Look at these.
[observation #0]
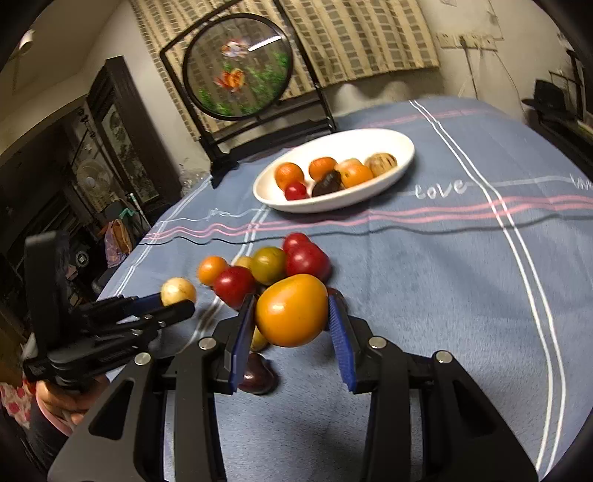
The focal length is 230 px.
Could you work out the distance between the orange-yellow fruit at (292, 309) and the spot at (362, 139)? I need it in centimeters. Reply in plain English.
It's about 37.1 centimetres.

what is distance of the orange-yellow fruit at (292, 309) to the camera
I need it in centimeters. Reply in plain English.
About 10.5 centimetres from the camera.

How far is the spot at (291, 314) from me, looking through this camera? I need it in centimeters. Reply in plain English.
Roughly 10.4 centimetres from the viewpoint.

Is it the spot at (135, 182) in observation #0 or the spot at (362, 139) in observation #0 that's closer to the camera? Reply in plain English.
Looks like the spot at (362, 139) in observation #0.

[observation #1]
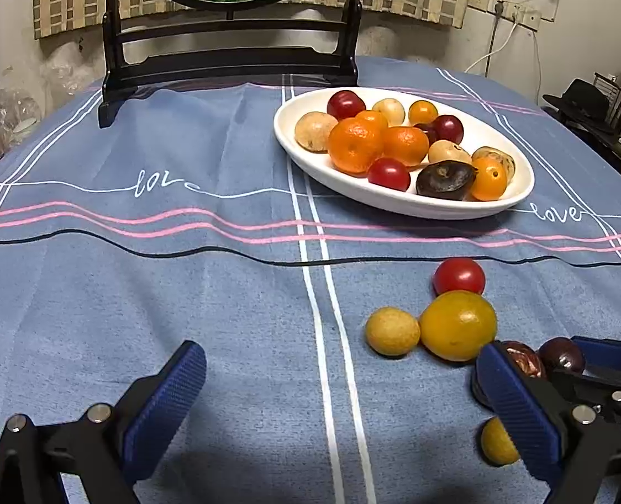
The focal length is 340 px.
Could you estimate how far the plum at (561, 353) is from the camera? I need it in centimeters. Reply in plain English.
That's 14.7 centimetres.

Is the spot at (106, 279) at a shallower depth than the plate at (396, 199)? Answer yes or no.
yes

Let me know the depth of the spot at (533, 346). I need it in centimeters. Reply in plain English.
Depth: 17.3 centimetres.

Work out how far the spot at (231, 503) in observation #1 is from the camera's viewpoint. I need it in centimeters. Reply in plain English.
Close to 11.0 centimetres.

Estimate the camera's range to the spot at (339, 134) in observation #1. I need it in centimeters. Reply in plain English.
Close to 25.8 centimetres.

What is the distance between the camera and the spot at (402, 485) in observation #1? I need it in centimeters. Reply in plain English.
12.0 centimetres, roughly.

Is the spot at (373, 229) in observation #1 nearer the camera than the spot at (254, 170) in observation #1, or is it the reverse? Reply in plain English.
The spot at (373, 229) in observation #1 sits closer.

